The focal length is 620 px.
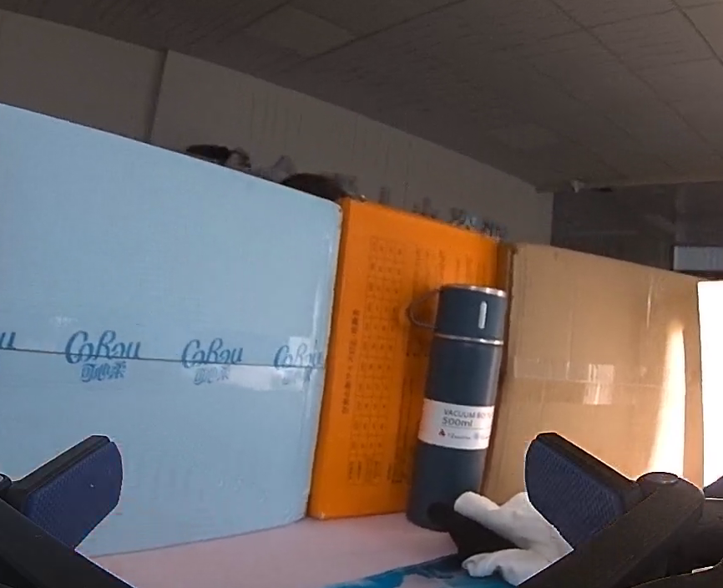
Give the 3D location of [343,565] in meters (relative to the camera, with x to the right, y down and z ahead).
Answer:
(-0.011, 0.199, 0.427)

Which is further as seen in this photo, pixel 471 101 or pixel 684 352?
pixel 471 101

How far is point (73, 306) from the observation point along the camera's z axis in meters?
0.351

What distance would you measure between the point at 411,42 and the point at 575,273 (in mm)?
3068

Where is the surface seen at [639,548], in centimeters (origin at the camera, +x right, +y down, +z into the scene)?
(3.9, 3.5, 7.6)

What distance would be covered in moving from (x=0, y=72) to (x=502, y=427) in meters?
3.580

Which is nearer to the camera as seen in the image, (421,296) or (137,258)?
(137,258)

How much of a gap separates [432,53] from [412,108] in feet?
2.852

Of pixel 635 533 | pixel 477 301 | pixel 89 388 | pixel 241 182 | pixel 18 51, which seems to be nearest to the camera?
pixel 635 533

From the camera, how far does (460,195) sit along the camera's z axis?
5.144m

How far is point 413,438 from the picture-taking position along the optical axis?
0.598m

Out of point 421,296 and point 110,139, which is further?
point 421,296

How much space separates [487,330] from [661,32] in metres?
3.071

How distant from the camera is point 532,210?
5674 millimetres

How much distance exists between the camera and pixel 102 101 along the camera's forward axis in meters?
3.409

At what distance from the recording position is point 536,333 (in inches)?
25.21

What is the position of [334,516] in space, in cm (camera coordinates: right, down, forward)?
(-2.3, 20.1, 54.1)

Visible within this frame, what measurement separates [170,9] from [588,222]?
165.08 inches

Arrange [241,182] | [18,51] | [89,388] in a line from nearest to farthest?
[89,388], [241,182], [18,51]

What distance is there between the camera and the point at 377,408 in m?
0.569

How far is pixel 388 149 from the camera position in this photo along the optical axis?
4694 millimetres

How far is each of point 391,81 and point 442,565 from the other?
3.858 meters

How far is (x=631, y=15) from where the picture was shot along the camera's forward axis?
8.967ft
